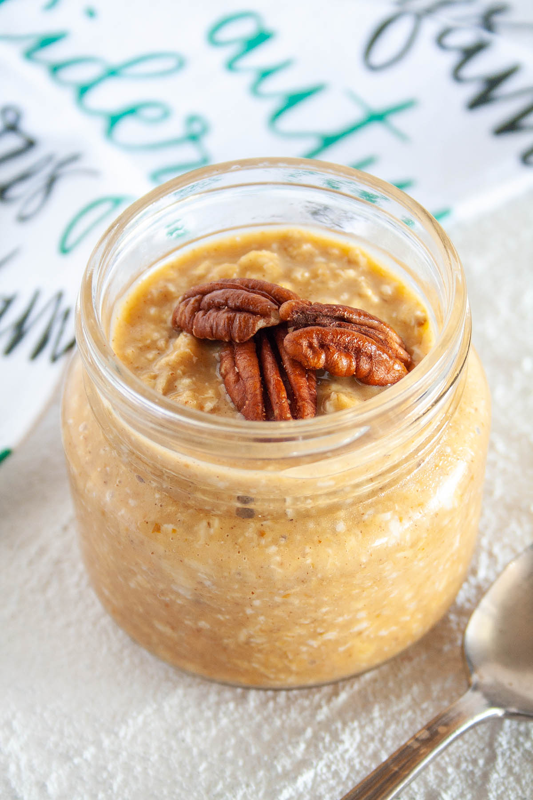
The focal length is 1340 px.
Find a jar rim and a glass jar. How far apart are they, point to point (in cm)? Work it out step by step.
Jar rim: at (277, 432), depth ≈ 25.6 cm
Glass jar: at (275, 490), depth ≈ 26.5 cm
Gap in the image plane ≈ 1.2 cm
Depth gap = 26.5 − 25.6 = 0.9 cm
Total distance = √(gap in the image plane² + depth gap²) = √(1.2² + 0.9²) = 1.5 cm
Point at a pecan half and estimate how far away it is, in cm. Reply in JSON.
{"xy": [347, 322], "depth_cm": 28.7}
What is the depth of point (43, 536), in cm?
34.9
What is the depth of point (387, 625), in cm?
29.4
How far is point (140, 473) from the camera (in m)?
0.278
